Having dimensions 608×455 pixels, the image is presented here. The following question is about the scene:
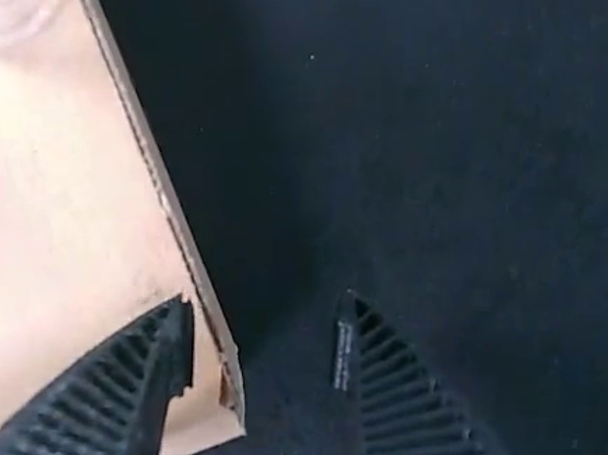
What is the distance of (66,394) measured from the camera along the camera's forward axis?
100 mm

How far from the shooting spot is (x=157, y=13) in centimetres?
16.9

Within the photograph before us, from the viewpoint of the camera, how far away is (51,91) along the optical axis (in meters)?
0.175

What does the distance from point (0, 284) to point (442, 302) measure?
12.3cm

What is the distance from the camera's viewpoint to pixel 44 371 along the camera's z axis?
0.174 meters

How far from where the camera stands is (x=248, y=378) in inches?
6.81

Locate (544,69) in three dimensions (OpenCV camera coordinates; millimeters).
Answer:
(62, -41, 174)

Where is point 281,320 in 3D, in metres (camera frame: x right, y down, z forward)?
(-0.006, 0.025, 0.172)

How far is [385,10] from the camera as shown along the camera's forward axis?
0.558 feet

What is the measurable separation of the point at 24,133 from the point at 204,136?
0.052 meters

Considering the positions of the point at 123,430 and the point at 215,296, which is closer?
the point at 123,430

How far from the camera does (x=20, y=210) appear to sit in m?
0.174

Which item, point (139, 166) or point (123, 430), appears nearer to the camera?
point (123, 430)

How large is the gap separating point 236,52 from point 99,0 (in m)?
0.040

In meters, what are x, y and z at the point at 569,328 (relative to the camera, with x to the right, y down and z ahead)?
(0.071, 0.027, 0.179)

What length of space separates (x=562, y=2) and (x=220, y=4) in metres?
0.089

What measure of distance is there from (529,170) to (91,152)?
119 mm

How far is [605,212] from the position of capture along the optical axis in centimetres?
17.8

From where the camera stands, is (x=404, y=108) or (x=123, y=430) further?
(x=404, y=108)

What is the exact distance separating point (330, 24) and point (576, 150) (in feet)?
0.239

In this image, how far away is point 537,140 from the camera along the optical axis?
0.175 metres
